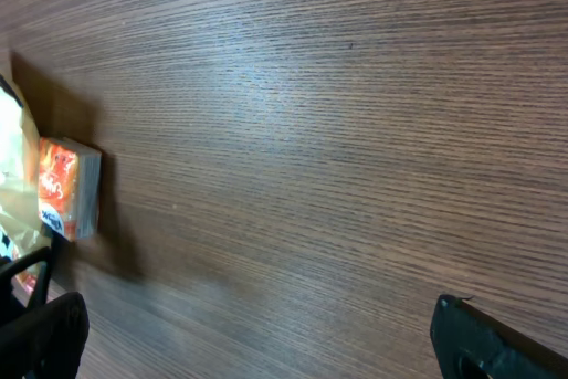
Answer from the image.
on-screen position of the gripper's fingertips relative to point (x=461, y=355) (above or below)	above
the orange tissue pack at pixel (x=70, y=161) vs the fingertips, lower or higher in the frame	higher
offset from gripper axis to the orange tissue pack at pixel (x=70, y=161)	left 14.3cm / down 2.8cm
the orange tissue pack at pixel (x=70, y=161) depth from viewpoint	26.8cm
